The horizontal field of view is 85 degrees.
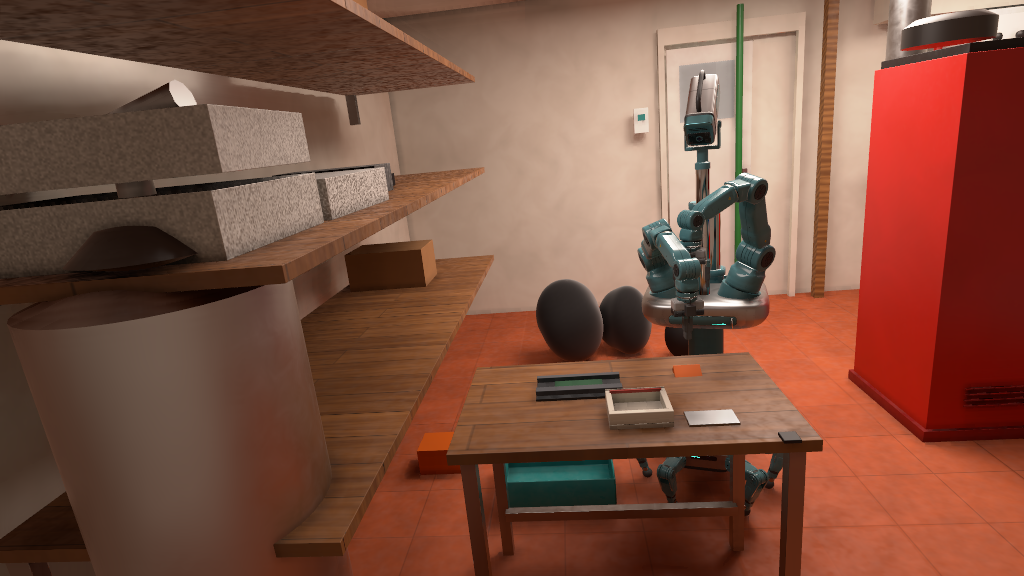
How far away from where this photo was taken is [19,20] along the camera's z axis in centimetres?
123.6

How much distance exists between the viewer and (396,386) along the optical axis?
6.263ft

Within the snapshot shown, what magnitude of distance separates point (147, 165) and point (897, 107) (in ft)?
10.464

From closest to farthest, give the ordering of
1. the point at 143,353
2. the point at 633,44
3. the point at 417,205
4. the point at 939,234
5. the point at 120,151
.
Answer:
the point at 143,353 < the point at 120,151 < the point at 417,205 < the point at 939,234 < the point at 633,44

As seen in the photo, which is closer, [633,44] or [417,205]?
[417,205]

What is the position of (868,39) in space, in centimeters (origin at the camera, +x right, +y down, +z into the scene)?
(287.5, -200.4, 450.4)

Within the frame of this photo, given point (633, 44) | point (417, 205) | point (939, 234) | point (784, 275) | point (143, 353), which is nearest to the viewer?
point (143, 353)

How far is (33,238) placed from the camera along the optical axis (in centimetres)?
114.0

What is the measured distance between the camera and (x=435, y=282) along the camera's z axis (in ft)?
10.752

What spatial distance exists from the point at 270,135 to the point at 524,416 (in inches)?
41.41

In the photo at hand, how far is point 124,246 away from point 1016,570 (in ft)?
9.423

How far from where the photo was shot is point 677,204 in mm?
4863

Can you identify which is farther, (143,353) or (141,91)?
(141,91)

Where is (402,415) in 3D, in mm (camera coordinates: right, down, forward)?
(-333, 388, 1699)

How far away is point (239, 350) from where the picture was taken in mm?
1093

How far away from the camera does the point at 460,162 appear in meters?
5.038

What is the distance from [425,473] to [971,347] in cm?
268.8

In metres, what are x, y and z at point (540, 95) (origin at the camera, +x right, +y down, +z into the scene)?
(0.246, -1.664, 4.827)

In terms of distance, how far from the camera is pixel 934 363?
8.660 feet

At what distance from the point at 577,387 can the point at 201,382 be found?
3.661ft

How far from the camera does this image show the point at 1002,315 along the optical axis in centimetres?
255.3

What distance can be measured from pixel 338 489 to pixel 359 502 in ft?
0.293
